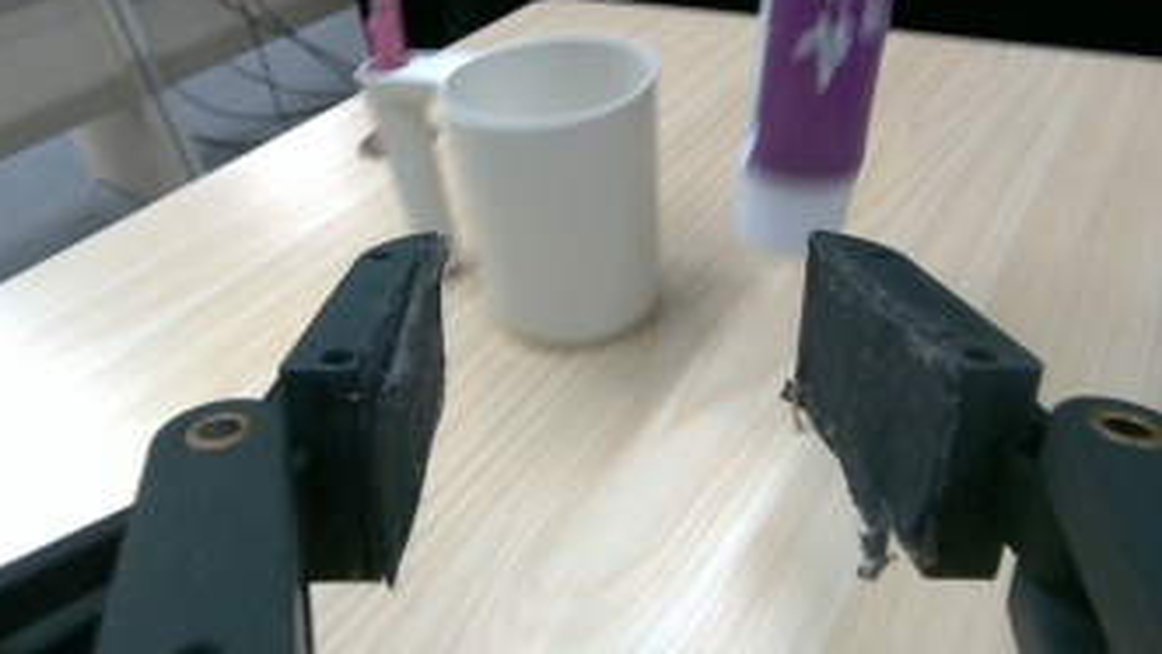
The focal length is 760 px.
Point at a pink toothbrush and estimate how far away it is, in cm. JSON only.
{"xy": [386, 19], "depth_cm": 27.8}
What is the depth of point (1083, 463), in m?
0.06
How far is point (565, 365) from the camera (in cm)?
28.6
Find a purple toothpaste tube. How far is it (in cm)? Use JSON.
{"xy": [834, 8], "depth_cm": 15.7}
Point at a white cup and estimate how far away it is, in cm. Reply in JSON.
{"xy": [554, 187], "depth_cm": 24.4}
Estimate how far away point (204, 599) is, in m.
0.05
